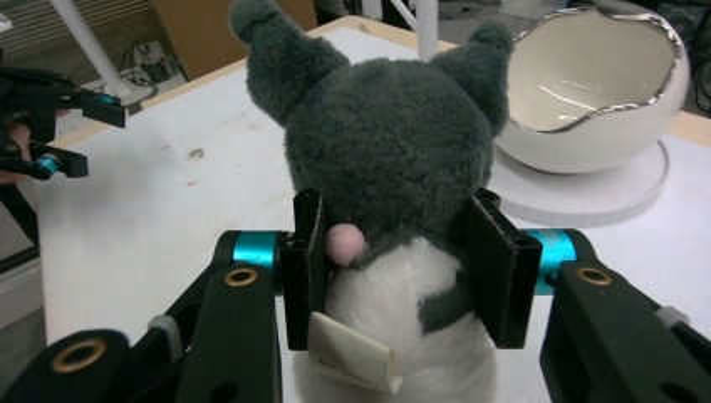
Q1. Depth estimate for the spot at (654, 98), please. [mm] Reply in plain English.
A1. The camera sees the spot at (654, 98) at a depth of 219 millimeters.

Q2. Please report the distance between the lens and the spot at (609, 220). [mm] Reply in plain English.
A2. From where the picture was taken, the spot at (609, 220) is about 264 millimeters away.

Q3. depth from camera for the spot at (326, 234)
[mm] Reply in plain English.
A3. Seen from the camera, the spot at (326, 234) lies at a depth of 81 millimeters.

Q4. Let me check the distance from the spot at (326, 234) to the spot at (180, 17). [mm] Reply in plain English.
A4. The Euclidean distance from the spot at (326, 234) to the spot at (180, 17) measures 1950 millimeters.

